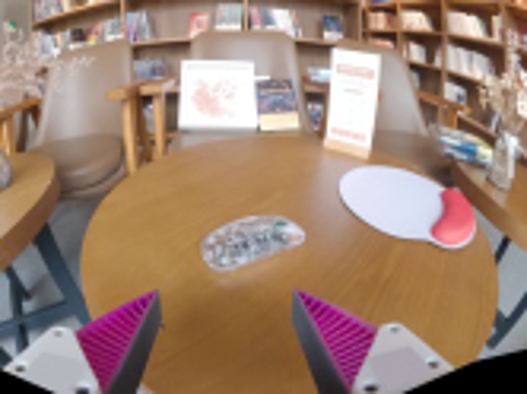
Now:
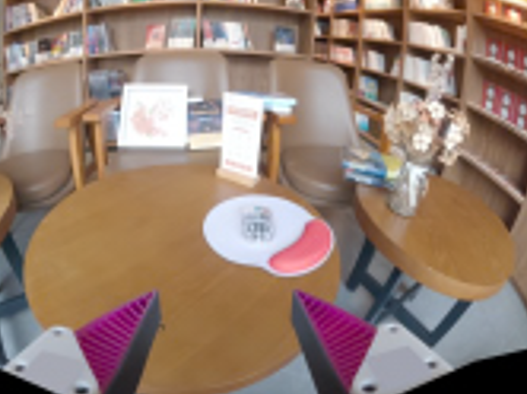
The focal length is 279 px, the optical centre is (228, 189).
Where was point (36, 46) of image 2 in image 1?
[69, 36]
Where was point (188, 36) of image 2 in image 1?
[236, 23]
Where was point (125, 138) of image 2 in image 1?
[186, 118]
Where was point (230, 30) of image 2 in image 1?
[278, 17]
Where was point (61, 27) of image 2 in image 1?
[96, 16]
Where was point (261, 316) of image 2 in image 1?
[452, 296]
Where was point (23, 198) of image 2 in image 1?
[66, 183]
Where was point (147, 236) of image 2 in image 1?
[274, 212]
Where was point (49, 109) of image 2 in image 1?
[92, 90]
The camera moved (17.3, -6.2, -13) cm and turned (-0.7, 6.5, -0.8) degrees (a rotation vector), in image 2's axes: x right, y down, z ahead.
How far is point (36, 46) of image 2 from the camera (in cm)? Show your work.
Match in image 1: (69, 36)
Lens distortion: too large to triangulate
Depth by eye ~ 164.4 cm
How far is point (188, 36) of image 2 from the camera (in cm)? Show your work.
Match in image 1: (236, 23)
Lens distortion: too large to triangulate
Depth by eye ~ 183.7 cm
